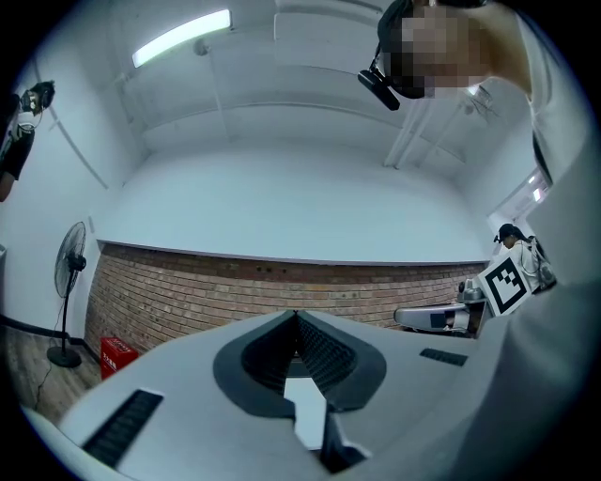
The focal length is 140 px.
- How far does the camera sit from pixel (431, 211) (centimetres)? No need to be exact.
= 140
- Looking at this photo, what's the depth of pixel (293, 192) (centimetres)? No need to be exact.
= 129
- What is the distance between the camera and pixel (395, 187) (centimetres)? No need to be exact.
= 151
- Estimate how far pixel (431, 211) lies from pixel (407, 318) in the physical scene. I need it in centimetres. No need to be exact.
= 202
- Pixel (307, 199) from pixel (293, 192), distance (centimetres)? No need to be exact.
= 16
- Tell me the distance between pixel (401, 268) and pixel (395, 187). I need it in centimetres. No need to be exact.
= 102
